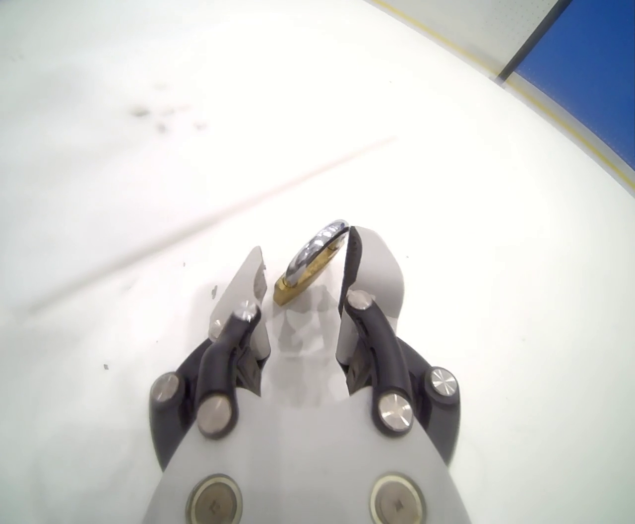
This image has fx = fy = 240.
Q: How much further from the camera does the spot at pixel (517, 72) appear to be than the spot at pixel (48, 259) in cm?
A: 128.7 centimeters
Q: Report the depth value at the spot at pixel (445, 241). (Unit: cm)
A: 19.2 centimeters
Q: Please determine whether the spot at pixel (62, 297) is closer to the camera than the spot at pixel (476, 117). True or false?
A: true
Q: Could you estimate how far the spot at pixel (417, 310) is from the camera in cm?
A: 16.5 centimeters
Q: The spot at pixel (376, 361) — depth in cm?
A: 7.0 centimeters
